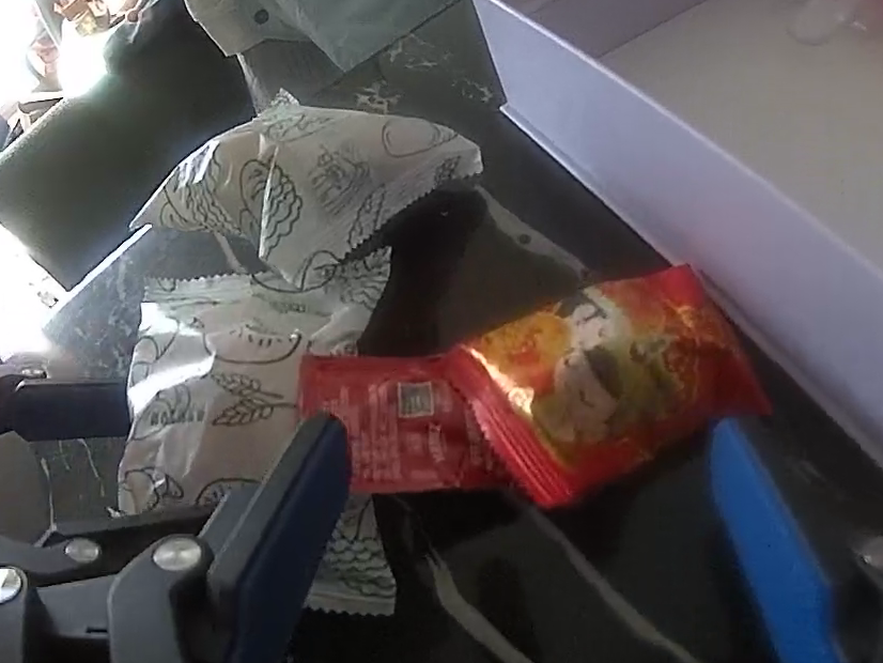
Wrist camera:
1. In the real world, how long is the red cartoon-face snack packet at (x=579, y=389) (mm)? Use a full sentence.
The overall length of the red cartoon-face snack packet at (x=579, y=389) works out to 64 millimeters.
2. Determine whether the red cartoon-face snack packet at (x=579, y=389) is narrower than 60 millimeters. Reply YES or NO.
YES
3. Looking at this photo, what's the depth of the red cartoon-face snack packet at (x=579, y=389) (mm)? Use a full sentence.
From the viewpoint of this photo, the red cartoon-face snack packet at (x=579, y=389) is 142 millimeters away.
